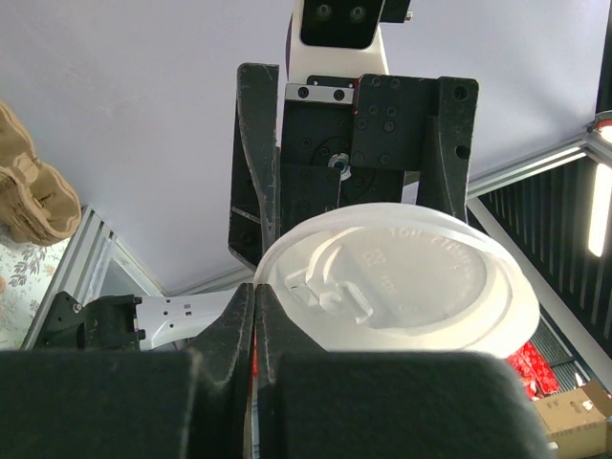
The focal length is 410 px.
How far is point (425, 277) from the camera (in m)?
0.156
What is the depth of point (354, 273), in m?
0.157
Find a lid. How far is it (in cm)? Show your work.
Position in the image: (388, 277)
Opposite edges: (256, 271), (528, 283)
Apparent span = sqrt((528 - 256)^2 + (283 - 271)^2) = 272 px
Real span: about 10.0 cm
Distance from the camera = focal length * real span / apparent span = 410 * 10.0 / 272 = 15.1 cm
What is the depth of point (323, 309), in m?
0.159
